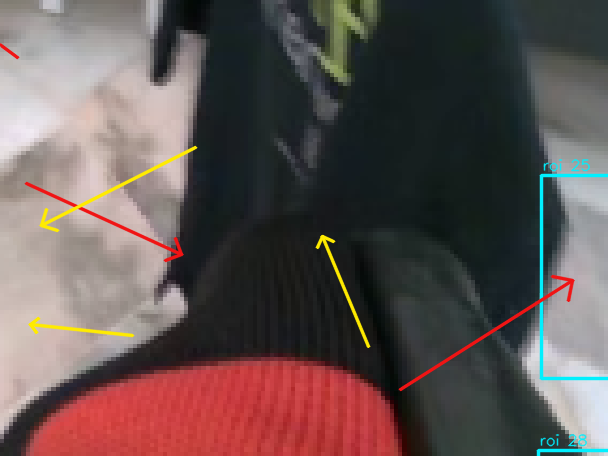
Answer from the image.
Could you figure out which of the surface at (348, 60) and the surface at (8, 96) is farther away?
The farther one is the surface at (8, 96).
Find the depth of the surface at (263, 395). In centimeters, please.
Approximately 7.0 centimeters.
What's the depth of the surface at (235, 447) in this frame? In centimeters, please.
Roughly 7.1 centimeters.
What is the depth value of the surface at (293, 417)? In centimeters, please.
Looks like 7.1 centimeters.
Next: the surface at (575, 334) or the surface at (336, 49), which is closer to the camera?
The surface at (336, 49) is closer to the camera.
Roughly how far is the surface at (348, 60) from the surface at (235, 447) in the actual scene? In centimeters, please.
27.3 centimeters or so.
